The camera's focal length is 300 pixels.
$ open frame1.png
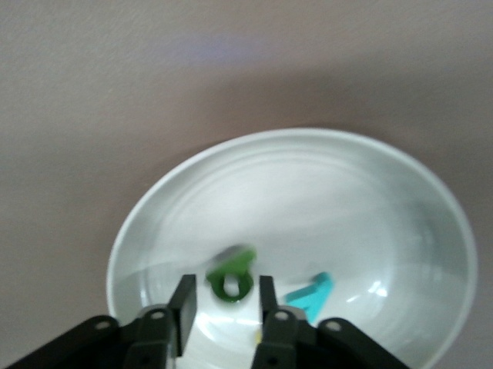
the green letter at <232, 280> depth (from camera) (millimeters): 175
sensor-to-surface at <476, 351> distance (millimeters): 210
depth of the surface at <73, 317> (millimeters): 201
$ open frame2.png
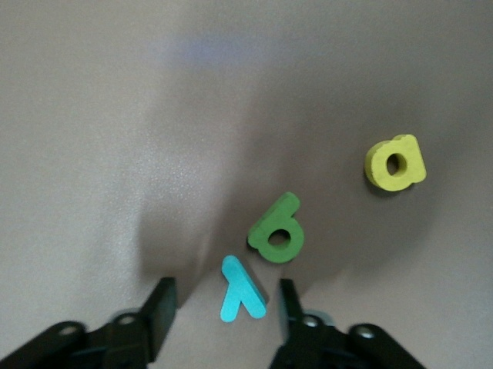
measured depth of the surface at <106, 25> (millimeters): 136
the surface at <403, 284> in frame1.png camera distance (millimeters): 180
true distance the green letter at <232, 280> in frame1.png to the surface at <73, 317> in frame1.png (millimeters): 117
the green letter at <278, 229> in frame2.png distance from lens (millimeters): 152
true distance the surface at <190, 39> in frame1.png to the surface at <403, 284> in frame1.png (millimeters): 182
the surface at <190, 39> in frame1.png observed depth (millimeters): 139
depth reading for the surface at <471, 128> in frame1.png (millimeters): 154
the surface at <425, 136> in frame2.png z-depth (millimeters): 148
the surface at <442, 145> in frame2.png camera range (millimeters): 148
